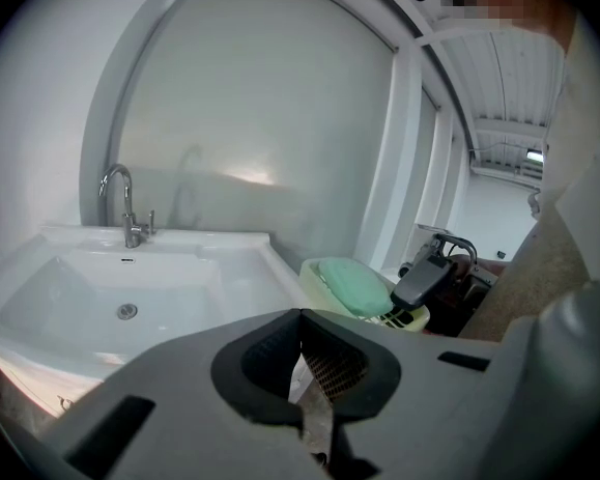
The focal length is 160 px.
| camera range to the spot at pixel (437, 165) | 51 inches |
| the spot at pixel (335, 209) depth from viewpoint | 38 inches |
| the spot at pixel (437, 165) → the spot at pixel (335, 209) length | 59 inches |
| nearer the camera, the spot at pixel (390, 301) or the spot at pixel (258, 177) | the spot at pixel (390, 301) |
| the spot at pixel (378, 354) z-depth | 2 inches |
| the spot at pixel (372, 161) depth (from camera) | 38 inches |
